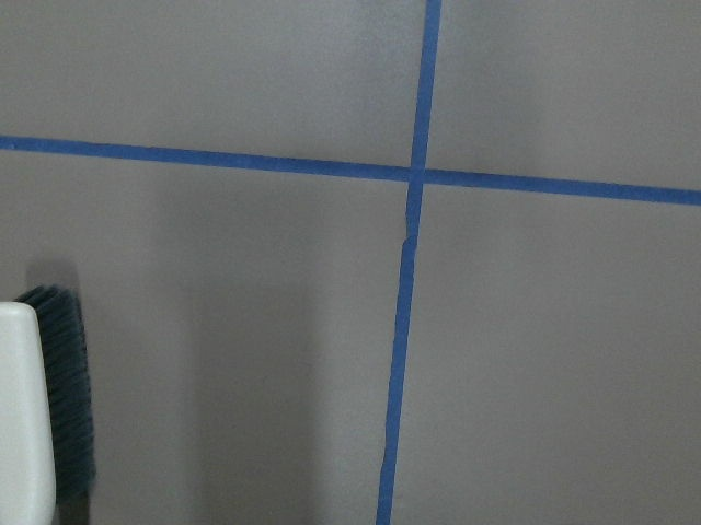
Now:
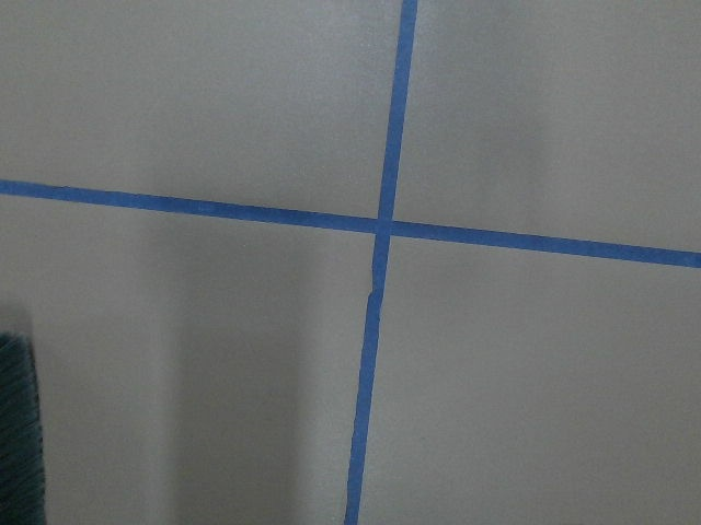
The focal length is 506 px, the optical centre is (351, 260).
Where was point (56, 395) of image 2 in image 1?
[102, 346]
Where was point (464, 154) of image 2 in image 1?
[495, 101]
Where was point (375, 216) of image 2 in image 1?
[408, 164]
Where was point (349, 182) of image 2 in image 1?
[382, 131]
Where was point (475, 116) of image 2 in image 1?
[505, 63]
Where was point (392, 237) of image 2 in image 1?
[425, 185]
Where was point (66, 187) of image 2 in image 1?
[108, 144]
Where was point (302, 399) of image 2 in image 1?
[340, 345]
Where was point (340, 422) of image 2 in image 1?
[377, 367]
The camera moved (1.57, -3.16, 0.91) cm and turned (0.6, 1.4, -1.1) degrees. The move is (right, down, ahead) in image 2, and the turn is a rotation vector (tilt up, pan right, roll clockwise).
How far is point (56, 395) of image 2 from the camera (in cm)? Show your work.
In image 1: (102, 346)
Lens distortion: small
Corrected for the turn = (102, 346) rotated by (-0.6, -1.4, 1.1) degrees = (84, 348)
Disparity in y = 348 - 395 = -47 px
Pixels from centre = 348 - 260 = 88 px
Depth = (focal length · move down - pixels from centre · move ahead) / disparity = (506 · (-3.16) - 88 · 0.91) / (-47) = (-1598.96 - 80.08) / (-47) = -1679.04 / (-47) = 35.7 cm
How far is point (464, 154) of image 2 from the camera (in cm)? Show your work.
In image 1: (495, 101)
Lens distortion: small
Corrected for the turn = (495, 101) rotated by (-0.6, -1.4, 1.1) degrees = (484, 110)
Disparity in y = 110 - 154 = -44 px
Pixels from centre = 110 - 260 = -150 px
Depth = (focal length · move down - pixels from centre · move ahead) / disparity = (506 · (-3.16) - (-150) · 0.91) / (-44) = (-1598.96 - (-136.5)) / (-44) = -1462.46 / (-44) = 33.2 cm
